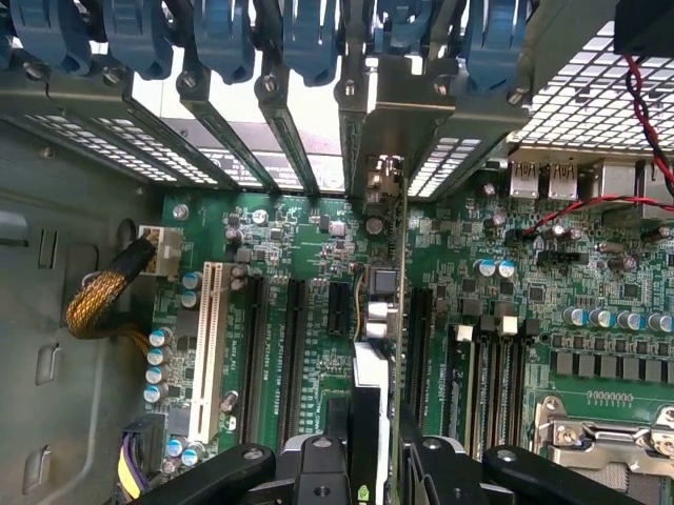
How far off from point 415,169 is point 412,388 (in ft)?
0.37

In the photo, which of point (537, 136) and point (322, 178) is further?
point (322, 178)

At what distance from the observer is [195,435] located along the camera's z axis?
0.20 meters

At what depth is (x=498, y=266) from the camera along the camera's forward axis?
0.666ft

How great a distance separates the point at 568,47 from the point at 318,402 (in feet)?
0.58

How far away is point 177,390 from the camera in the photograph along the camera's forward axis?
0.21 meters

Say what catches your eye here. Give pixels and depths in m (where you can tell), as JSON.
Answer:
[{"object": "board", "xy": [316, 238], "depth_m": 0.213}, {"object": "graphics card", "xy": [371, 384]}]

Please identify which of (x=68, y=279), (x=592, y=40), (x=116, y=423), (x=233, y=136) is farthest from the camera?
(x=116, y=423)

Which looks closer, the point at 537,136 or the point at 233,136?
the point at 233,136

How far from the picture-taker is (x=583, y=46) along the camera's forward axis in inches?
3.87

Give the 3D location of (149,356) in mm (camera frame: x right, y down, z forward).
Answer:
(-94, 49, 206)

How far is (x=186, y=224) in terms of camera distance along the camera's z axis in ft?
0.70

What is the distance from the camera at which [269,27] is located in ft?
0.32

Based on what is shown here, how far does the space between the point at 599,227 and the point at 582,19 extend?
0.477ft

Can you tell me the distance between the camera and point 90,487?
0.598 feet

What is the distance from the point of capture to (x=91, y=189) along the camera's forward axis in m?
0.17

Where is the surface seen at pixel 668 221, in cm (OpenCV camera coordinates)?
(14.9, -1.6, 18.4)

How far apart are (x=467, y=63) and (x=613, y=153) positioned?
0.397 ft
